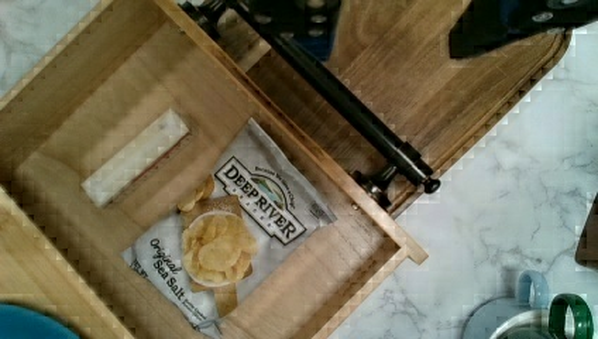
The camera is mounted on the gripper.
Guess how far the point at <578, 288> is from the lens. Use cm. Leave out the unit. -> 44.3
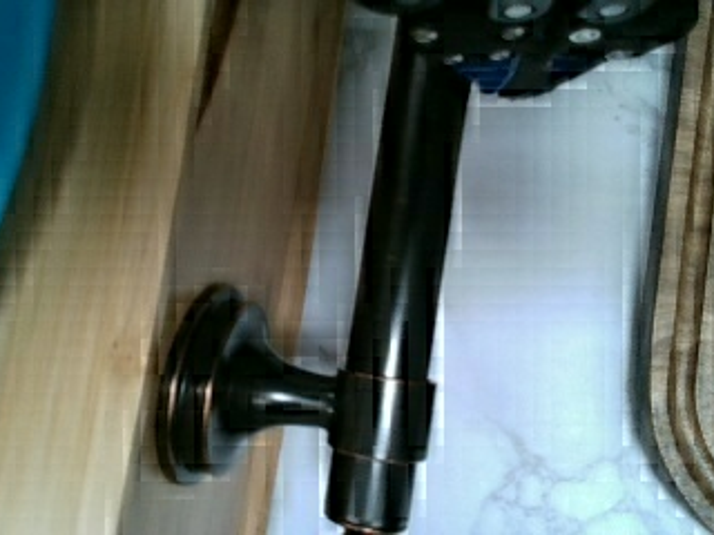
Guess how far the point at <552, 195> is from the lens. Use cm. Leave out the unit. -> 25.4
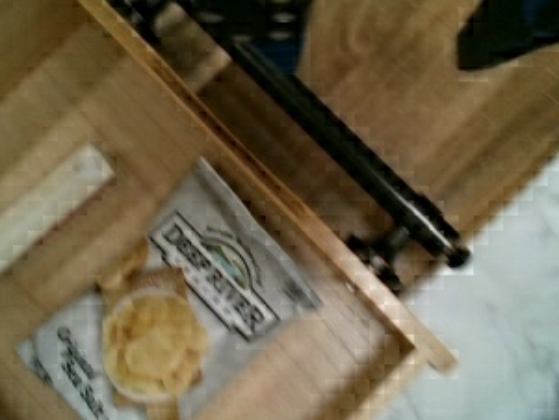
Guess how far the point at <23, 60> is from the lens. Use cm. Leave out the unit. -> 42.0
